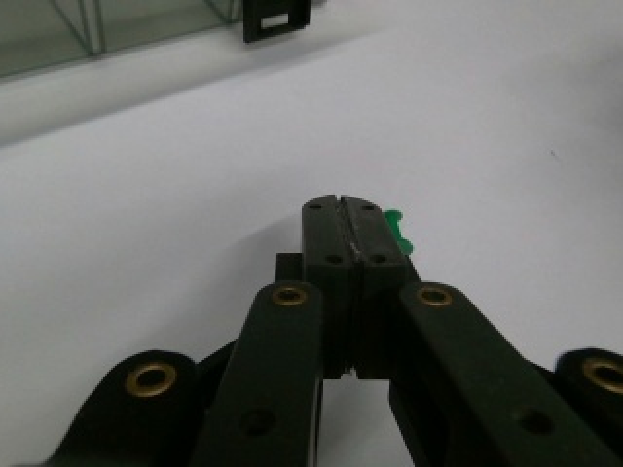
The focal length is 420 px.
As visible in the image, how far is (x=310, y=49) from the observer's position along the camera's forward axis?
159 mm

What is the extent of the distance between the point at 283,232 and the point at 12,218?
0.214 ft

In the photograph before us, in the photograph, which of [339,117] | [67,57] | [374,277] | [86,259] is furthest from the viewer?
[339,117]

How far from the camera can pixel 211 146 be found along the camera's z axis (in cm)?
12.5

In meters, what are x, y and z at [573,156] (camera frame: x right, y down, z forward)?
(0.108, -0.032, 0.173)

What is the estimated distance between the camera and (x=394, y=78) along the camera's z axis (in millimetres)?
165

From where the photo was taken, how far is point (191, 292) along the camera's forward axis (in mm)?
102

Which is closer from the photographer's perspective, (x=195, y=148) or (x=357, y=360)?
(x=357, y=360)

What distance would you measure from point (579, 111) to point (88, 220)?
8.06 inches

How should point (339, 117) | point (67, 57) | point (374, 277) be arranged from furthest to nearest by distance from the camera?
point (339, 117) > point (67, 57) > point (374, 277)

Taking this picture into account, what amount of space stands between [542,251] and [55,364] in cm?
14.3

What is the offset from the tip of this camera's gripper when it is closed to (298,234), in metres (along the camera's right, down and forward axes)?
(-0.013, -0.002, 0.007)

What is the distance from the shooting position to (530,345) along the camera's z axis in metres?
0.122

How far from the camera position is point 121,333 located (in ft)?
0.307

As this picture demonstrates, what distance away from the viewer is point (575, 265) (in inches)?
5.64

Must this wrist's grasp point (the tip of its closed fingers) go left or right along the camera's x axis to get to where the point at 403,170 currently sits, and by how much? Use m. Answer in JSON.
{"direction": "right", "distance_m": 0.021}

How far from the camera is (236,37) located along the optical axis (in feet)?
0.495

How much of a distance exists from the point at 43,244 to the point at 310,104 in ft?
0.299

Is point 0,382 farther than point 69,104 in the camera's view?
No

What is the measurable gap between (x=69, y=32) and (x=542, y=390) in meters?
0.138

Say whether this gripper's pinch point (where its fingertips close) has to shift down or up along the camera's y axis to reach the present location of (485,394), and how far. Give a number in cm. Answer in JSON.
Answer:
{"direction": "down", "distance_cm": 1.7}

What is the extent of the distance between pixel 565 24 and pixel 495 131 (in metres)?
0.120

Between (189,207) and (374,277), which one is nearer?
(374,277)

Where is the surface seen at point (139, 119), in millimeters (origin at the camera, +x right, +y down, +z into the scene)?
(-50, -33, 122)

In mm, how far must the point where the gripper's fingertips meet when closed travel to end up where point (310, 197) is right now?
22

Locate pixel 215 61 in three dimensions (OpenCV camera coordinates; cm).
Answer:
(-3.3, -5.8, 14.2)

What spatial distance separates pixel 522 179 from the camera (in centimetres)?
15.7
